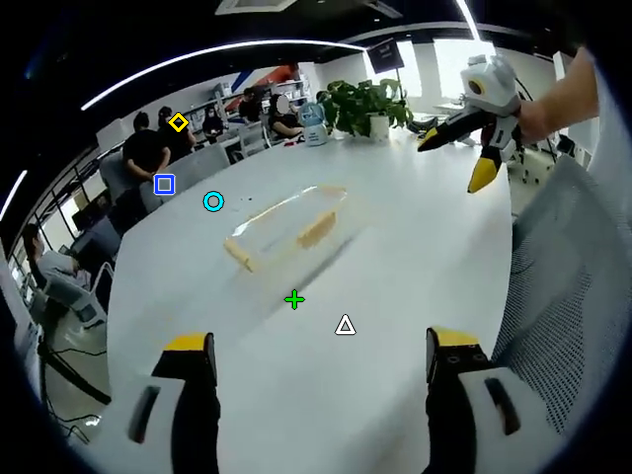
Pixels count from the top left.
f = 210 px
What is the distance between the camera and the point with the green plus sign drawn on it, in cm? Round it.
26 centimetres
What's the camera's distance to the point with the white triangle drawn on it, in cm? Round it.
22 centimetres
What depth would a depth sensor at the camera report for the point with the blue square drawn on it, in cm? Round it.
86 centimetres
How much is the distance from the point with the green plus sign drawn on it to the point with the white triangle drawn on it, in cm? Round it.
8 centimetres
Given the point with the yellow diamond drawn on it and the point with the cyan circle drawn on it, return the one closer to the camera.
the point with the cyan circle drawn on it
